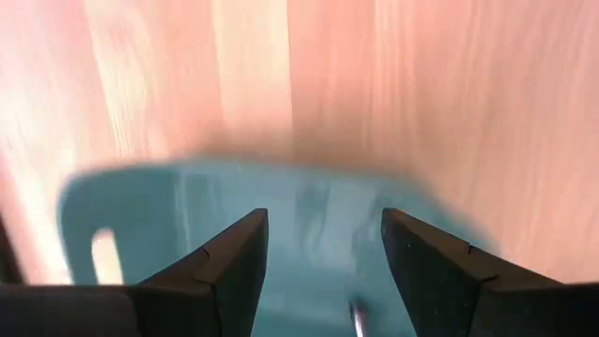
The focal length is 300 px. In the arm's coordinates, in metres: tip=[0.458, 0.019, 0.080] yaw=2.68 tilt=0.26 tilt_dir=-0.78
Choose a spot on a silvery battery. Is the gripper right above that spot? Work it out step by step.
Silvery battery: at (357, 317)
Where the gripper would land: (352, 167)
Offset right in the picture ~ 0.007 m
Offset up in the picture ~ -0.116 m
Picture right, in the arm's axes = (cos(yaw), sin(yaw)) = (cos(2.68), sin(2.68)) = (-0.895, 0.445)
Picture up, in the arm's axes = (-sin(yaw), cos(yaw)) = (-0.445, -0.895)
Move = offset right * picture right + offset up * picture up = 0.007 * (-0.895, 0.445) + (-0.116) * (-0.445, -0.895) = (0.045, 0.107) m
Target = tip + move = (0.458, 0.019) + (0.045, 0.107) = (0.503, 0.126) m
Length of the move = sqrt(0.045**2 + 0.107**2) = 0.116 m
Lined up (within 0.02 m)? 0.116 >= 0.02, so no
